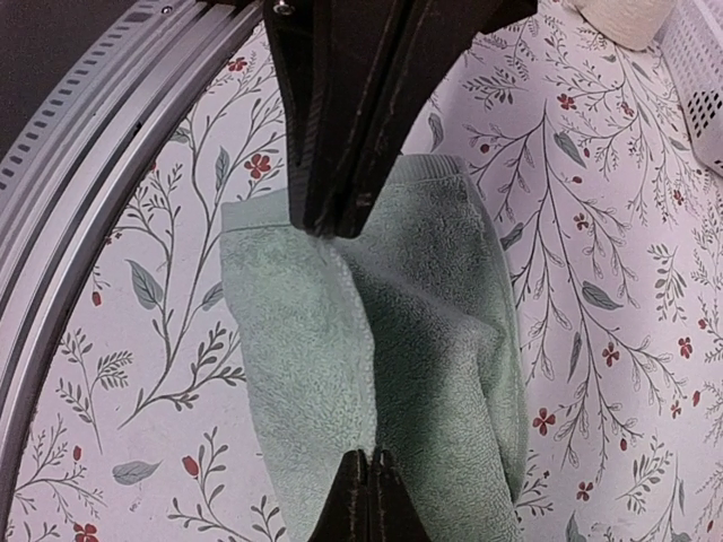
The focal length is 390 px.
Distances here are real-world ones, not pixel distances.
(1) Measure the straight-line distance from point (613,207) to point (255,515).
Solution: Just about 291 mm.
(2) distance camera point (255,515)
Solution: The camera is 155 mm from point (255,515).
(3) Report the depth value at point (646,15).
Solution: Approximately 257 mm.
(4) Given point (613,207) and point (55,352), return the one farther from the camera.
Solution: It's point (613,207).
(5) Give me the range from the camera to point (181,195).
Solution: It's 202 mm away.
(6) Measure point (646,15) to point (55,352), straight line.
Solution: The distance is about 559 mm.
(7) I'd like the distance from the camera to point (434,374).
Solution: 158 mm or so.
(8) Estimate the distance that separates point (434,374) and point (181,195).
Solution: They're about 166 mm apart.
